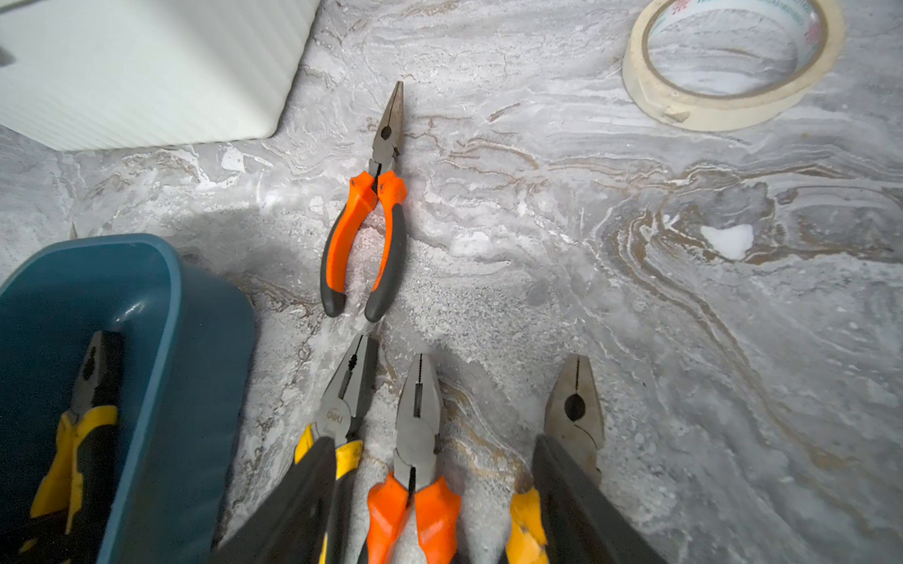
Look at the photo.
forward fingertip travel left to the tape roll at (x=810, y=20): 0.160 m
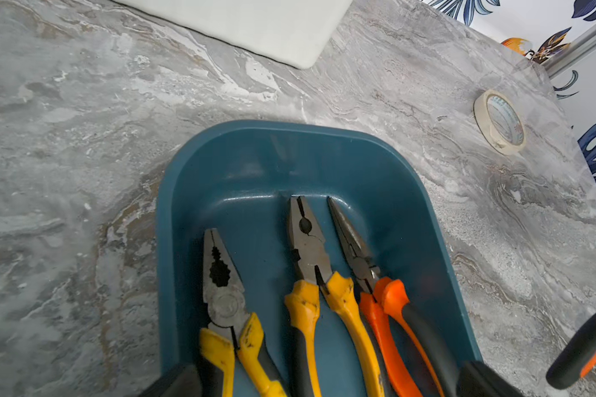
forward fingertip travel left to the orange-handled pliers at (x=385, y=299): 0.084 m
